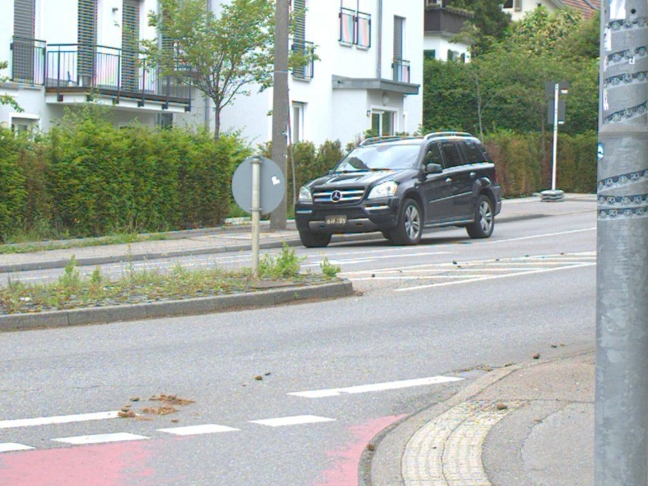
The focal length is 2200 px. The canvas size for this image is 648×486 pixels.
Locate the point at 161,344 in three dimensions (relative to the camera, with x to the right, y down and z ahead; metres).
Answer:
(-1.25, 0.78, 16.95)

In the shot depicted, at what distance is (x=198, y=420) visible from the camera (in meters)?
12.6

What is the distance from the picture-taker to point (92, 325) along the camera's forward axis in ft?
60.9

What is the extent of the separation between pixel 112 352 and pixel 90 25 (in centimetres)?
3412

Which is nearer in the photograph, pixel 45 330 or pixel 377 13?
pixel 45 330

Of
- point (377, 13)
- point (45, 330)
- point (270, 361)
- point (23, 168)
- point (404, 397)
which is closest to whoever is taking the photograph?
point (404, 397)

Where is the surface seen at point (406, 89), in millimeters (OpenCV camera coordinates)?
(2408, -4430, 63916)

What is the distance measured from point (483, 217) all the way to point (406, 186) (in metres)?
2.46

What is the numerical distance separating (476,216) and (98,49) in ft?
51.8

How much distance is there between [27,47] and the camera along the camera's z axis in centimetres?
4728

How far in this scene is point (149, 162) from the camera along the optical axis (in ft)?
124

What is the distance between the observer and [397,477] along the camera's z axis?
10666 mm

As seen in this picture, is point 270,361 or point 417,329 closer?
point 270,361

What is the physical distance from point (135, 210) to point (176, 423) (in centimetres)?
2490

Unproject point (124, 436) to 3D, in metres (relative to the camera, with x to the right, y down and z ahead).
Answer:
(-1.07, 1.03, 11.83)

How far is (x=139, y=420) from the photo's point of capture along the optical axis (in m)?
12.4

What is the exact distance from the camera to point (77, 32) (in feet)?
161

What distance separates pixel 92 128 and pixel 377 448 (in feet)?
99.1

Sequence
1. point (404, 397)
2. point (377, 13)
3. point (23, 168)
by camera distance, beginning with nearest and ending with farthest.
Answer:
point (404, 397), point (23, 168), point (377, 13)

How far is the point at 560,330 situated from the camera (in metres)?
18.7

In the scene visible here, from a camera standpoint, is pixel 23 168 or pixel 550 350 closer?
pixel 550 350

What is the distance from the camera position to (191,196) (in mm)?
38779

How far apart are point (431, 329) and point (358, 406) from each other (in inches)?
209
